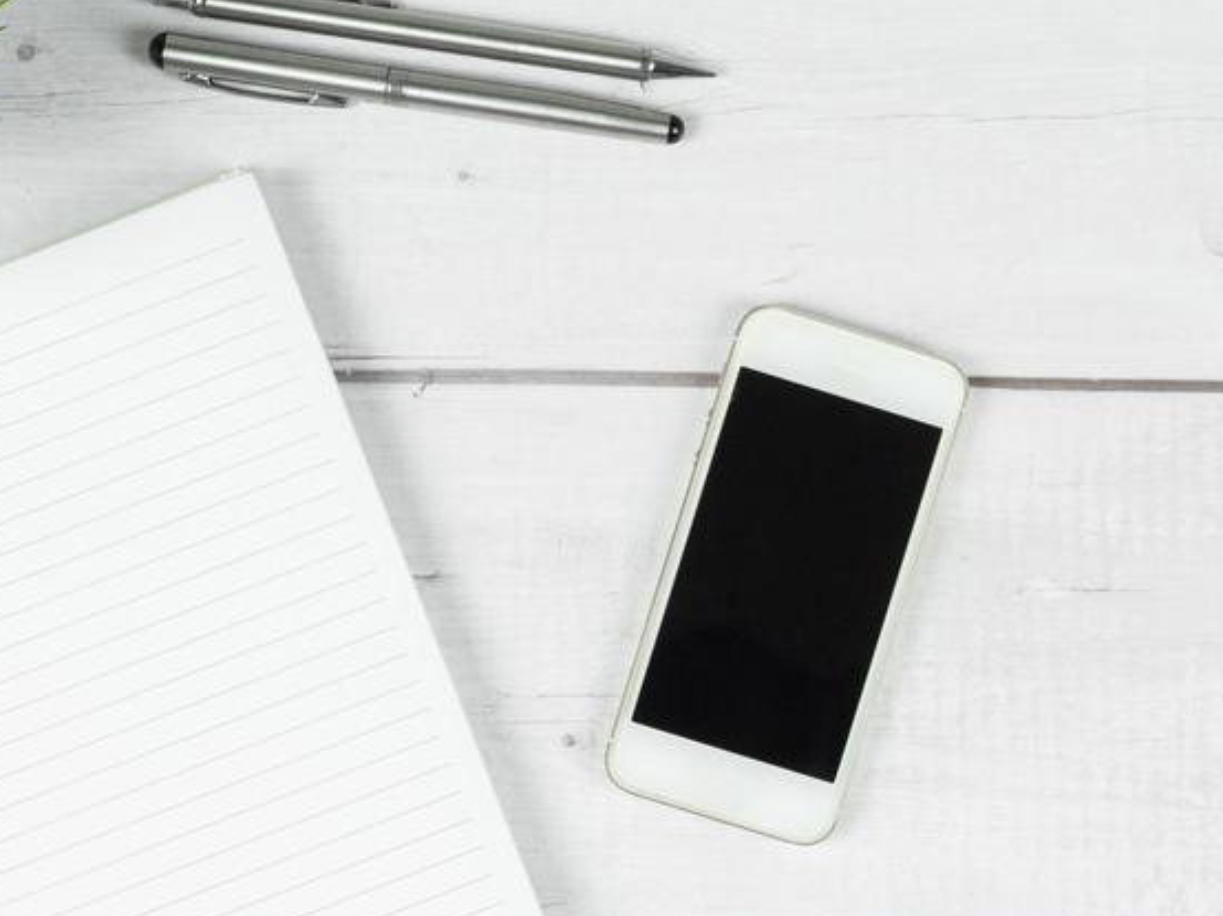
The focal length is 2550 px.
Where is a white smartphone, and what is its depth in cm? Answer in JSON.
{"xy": [784, 574], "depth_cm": 61.3}
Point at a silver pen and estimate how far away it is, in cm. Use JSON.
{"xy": [407, 25], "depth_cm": 60.9}
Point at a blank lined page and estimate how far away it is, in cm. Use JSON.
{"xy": [122, 696], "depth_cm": 60.7}
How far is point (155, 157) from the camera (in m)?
0.614
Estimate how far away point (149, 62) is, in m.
0.613
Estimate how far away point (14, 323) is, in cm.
60.4
